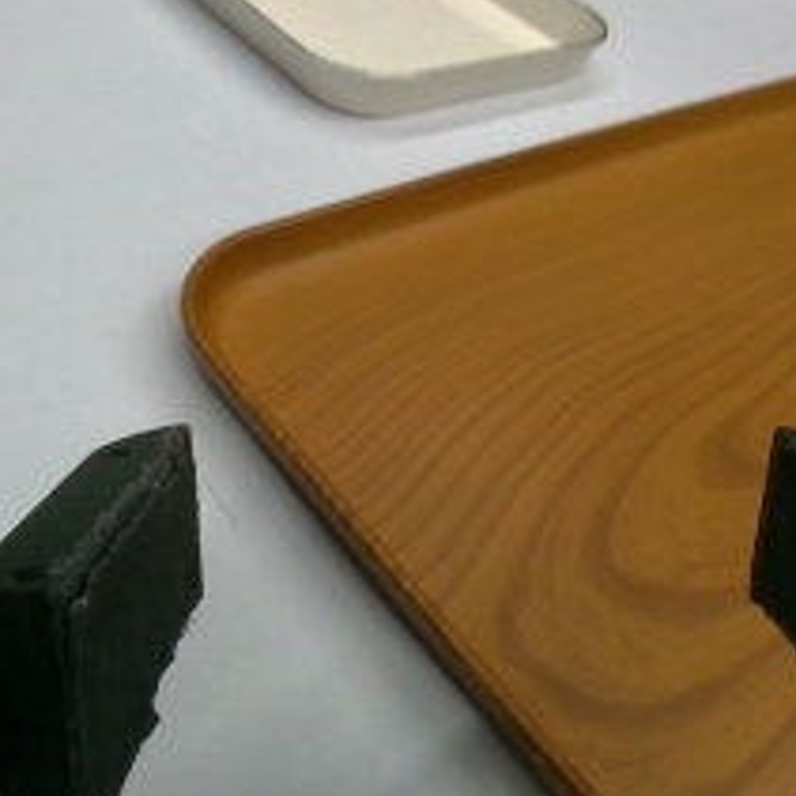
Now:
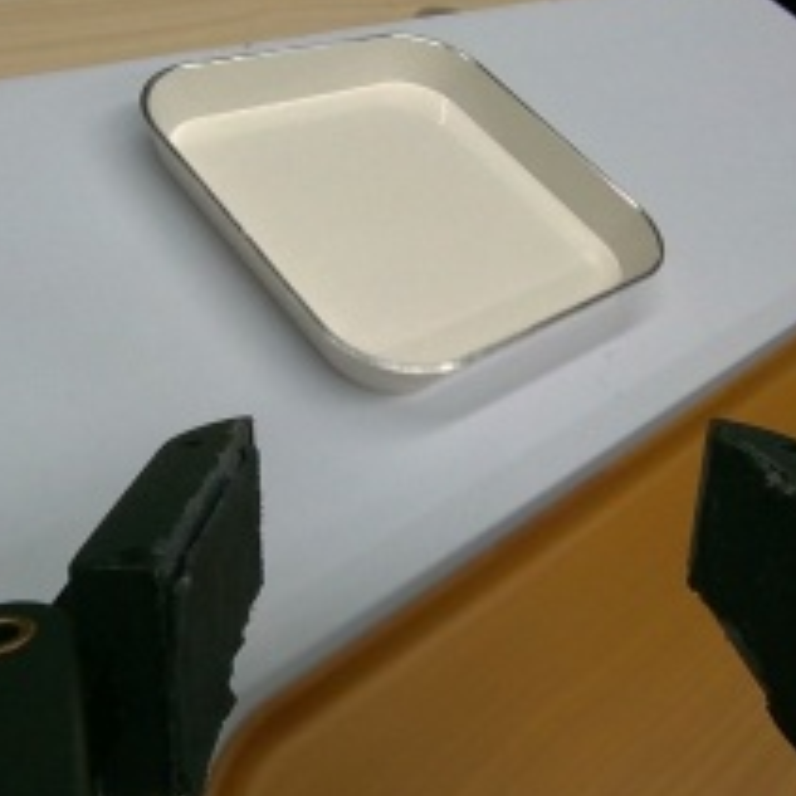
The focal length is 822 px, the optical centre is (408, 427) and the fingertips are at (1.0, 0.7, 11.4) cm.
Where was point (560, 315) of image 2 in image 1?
[511, 57]
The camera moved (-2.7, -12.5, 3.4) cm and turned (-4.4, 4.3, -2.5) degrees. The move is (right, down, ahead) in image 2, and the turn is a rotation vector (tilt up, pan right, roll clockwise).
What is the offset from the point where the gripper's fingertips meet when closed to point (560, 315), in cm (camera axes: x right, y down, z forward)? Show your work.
In image 1: (511, 57)
Lens distortion: small
With the camera's turn undone = (511, 57) rotated by (4.4, -4.3, 2.5) degrees = (469, -15)
Disparity in y = -15 − 315 = -330 px
Pixels from centre = -15 − 427 = -442 px
Depth = (focal length × move down − pixels from centre × move ahead) / disparity = (822 × (-12.5) − (-442) × 3.4) / (-330) = (-10275 − (-1502.8)) / (-330) = -8772.2 / (-330) = 26.6 cm
Right of the camera = (x − centre x) × depth / focal length = (560 − 408) × 26.6 / 822 = 4.9 cm
Down from the camera = (y − centre y) × depth / focal length = (315 − 427) × 26.6 / 822 = -3.6 cm
From the fingertips = (right, down, depth) − fingertips = (4.9, -3.6, 26.6) − (1.0, 0.7, 11.4) = (3.9, -4.3, 15.2) cm
Between the fingers? no
